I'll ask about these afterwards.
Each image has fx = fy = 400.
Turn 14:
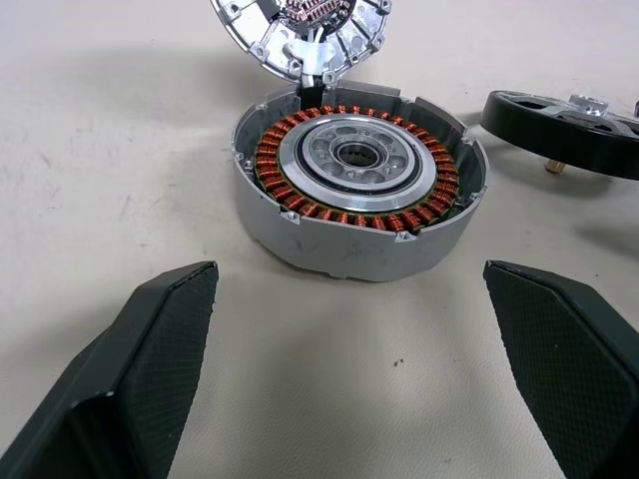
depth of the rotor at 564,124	0.150 meters
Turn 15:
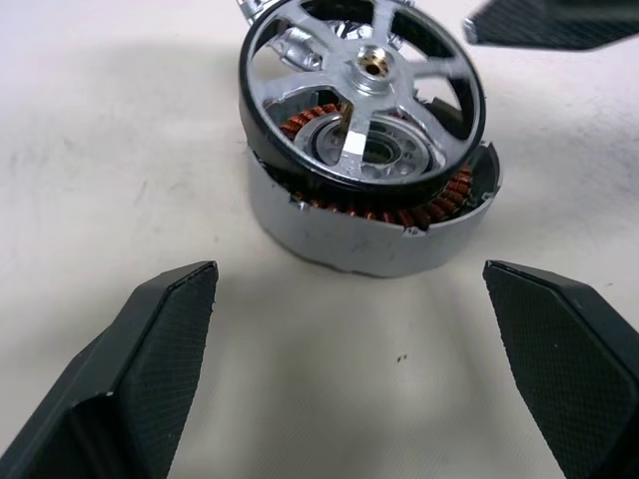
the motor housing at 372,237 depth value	0.115 meters
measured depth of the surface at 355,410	0.105 meters
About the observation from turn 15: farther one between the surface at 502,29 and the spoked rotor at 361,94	the spoked rotor at 361,94
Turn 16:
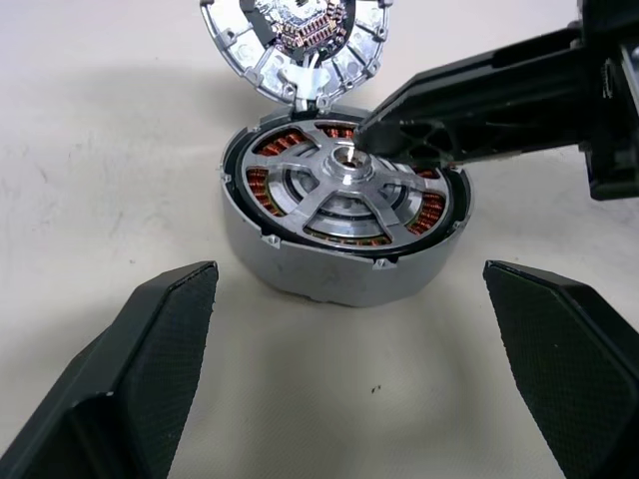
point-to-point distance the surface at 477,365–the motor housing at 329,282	0.054 meters
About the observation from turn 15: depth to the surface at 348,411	0.105 meters
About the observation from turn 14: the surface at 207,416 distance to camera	0.101 meters
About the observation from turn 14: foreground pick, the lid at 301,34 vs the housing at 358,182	the housing
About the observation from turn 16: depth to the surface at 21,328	0.121 meters
